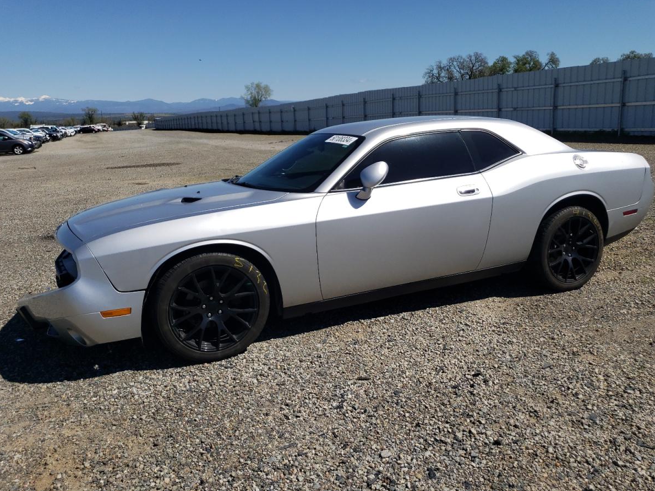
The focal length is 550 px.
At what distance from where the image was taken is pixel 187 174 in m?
16.0

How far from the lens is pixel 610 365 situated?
11.2ft

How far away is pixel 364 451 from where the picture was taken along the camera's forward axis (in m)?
2.72

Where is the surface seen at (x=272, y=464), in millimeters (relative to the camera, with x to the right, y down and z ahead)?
(-267, 1055, 2653)

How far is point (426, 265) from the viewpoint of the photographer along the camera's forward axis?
417cm

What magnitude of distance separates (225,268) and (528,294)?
266 cm

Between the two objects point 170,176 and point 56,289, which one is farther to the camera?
point 170,176

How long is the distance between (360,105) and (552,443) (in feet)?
112

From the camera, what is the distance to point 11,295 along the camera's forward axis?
5378 millimetres

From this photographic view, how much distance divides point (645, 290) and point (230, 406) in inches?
142

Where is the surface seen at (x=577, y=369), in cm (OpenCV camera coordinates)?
(156, 77, 341)

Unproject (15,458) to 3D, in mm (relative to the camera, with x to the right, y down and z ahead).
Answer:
(-1580, 1076, 2794)

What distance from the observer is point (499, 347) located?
3.77m

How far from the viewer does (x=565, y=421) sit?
2877 mm

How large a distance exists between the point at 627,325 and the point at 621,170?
1.54 m

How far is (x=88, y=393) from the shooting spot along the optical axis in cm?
342

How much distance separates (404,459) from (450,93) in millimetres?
26741

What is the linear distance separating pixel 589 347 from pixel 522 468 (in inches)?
58.5

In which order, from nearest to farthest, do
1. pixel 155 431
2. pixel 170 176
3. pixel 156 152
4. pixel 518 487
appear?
1. pixel 518 487
2. pixel 155 431
3. pixel 170 176
4. pixel 156 152

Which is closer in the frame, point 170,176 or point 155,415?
point 155,415

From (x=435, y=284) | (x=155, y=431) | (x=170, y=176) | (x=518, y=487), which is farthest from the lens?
(x=170, y=176)

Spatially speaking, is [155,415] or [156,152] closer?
[155,415]

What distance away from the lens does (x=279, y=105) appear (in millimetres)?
49802
